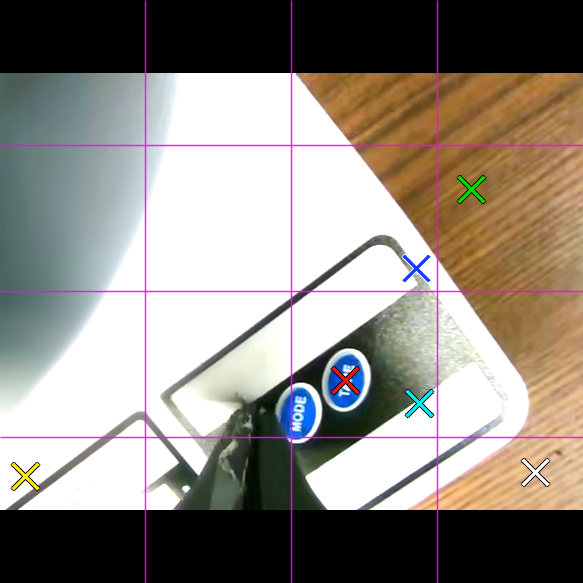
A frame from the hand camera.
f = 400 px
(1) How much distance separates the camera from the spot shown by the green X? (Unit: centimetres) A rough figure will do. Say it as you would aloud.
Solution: eleven centimetres
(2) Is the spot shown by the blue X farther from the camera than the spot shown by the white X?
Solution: no
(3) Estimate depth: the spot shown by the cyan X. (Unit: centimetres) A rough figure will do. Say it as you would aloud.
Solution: ten centimetres
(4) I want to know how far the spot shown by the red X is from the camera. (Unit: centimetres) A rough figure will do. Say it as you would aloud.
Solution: ten centimetres
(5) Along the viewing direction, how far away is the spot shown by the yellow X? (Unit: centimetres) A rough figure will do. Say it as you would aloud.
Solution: ten centimetres
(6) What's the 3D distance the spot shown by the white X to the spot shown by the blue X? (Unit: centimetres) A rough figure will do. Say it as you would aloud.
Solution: seven centimetres
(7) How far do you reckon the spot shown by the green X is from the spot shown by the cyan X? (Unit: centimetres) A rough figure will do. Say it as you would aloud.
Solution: six centimetres
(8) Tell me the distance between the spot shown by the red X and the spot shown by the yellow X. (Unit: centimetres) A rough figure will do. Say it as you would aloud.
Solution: nine centimetres
